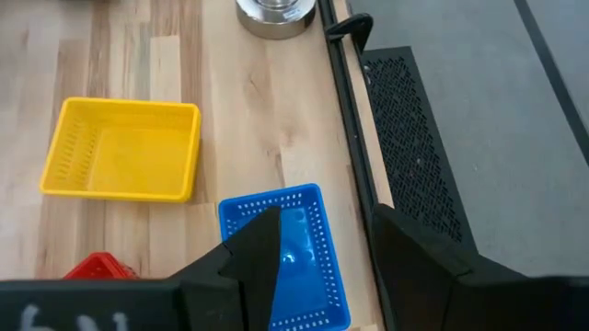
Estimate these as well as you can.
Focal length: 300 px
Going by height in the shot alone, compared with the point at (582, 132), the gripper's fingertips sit lower.
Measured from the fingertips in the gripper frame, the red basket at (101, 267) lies 21.5 cm left, 15.1 cm down and 15.6 cm forward.
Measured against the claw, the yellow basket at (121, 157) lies left.
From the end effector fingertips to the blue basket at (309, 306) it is 27.6 cm.
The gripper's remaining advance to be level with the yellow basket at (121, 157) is 27.2 cm.
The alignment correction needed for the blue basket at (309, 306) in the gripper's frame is 0.4 cm right and 21.7 cm down.
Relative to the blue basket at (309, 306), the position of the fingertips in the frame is higher.
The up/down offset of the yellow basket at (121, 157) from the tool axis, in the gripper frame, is 7.0 cm down.
